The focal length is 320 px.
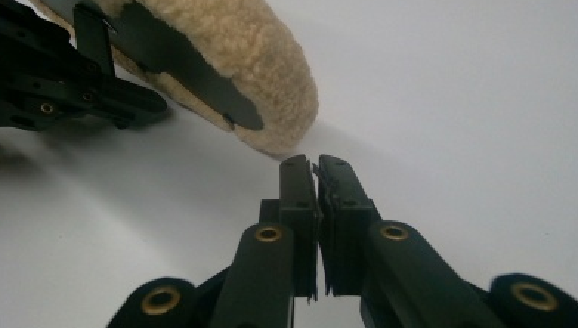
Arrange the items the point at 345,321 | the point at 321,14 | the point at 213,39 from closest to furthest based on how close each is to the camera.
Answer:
the point at 213,39, the point at 345,321, the point at 321,14

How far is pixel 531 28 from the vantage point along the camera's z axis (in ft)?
0.97

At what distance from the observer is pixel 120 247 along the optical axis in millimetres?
176

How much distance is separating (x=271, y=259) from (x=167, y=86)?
0.614 feet

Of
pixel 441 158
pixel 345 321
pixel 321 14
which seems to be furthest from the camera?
pixel 321 14

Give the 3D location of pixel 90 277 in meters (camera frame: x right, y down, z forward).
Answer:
(-0.104, 0.059, 0.167)

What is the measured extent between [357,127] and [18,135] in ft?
0.78

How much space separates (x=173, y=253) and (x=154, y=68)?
0.394 feet

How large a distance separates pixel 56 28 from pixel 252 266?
0.659ft

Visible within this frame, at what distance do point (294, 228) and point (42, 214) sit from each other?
0.18 meters

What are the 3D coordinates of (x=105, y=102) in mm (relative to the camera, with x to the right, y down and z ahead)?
(-113, -38, 195)

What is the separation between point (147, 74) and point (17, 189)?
110 mm

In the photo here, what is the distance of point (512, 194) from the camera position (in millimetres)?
195

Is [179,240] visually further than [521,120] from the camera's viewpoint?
No

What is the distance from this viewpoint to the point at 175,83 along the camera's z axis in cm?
20.9

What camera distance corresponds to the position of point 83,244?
177mm

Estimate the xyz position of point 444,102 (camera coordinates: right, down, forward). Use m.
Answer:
(0.116, -0.046, 0.240)

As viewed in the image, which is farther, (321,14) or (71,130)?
(321,14)

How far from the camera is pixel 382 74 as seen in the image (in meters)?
0.26

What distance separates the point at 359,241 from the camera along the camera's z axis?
0.263 ft

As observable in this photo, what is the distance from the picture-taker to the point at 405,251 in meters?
0.07

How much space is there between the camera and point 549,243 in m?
0.18

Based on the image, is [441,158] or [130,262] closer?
[130,262]
